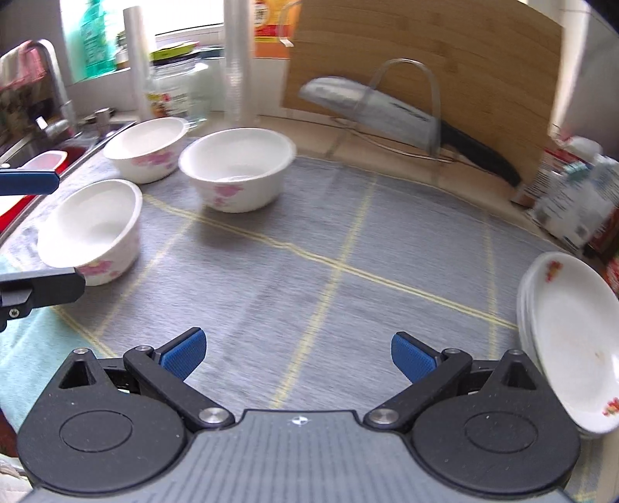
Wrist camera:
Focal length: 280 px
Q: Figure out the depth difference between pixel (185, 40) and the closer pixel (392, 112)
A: About 18.5cm.
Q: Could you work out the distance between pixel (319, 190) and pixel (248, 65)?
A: Somewhere around 22.4cm.
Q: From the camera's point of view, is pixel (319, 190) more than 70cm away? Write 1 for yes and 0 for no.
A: 0
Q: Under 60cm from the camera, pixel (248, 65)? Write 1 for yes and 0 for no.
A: 1
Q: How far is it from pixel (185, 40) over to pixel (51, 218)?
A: They're about 54.6cm apart.
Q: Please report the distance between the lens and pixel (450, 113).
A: About 27.6cm from the camera.
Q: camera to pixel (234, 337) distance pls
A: Pixel (234, 337) sits about 19.5cm away.
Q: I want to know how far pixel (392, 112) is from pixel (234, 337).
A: Around 29.7cm, point to point.
